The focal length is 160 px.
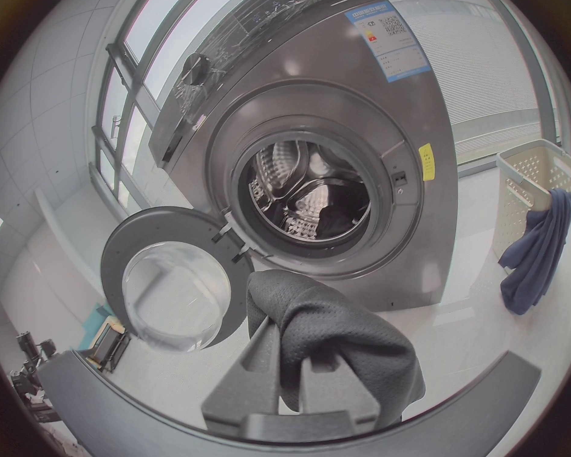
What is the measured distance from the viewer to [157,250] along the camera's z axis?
0.312 metres

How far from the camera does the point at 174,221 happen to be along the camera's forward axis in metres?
0.323

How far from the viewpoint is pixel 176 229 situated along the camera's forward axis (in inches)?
12.94

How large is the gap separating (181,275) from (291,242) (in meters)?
0.308

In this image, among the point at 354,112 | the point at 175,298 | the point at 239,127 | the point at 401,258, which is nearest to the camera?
the point at 354,112

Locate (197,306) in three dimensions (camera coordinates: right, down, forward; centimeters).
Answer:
(-24.1, 21.2, 37.0)

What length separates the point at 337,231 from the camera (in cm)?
45.8

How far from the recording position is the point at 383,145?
7.41 inches

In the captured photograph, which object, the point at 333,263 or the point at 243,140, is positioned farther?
the point at 333,263

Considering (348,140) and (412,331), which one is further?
(412,331)

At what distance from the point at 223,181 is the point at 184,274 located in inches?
9.57

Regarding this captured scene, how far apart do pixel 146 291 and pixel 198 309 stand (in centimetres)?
14.7

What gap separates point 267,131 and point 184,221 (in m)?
0.272

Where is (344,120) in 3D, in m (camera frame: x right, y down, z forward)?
(0.083, -0.152, 0.187)

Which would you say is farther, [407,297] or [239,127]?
[407,297]

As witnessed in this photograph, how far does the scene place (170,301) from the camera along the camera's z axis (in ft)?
1.110

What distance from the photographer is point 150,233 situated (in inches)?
11.83

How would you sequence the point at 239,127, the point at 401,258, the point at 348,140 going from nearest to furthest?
the point at 348,140 → the point at 239,127 → the point at 401,258

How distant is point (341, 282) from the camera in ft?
1.342

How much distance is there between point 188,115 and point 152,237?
279 millimetres

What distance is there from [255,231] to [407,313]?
0.554 metres

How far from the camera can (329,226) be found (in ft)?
1.596

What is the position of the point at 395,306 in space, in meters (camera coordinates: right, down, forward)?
(0.352, 0.251, 0.409)
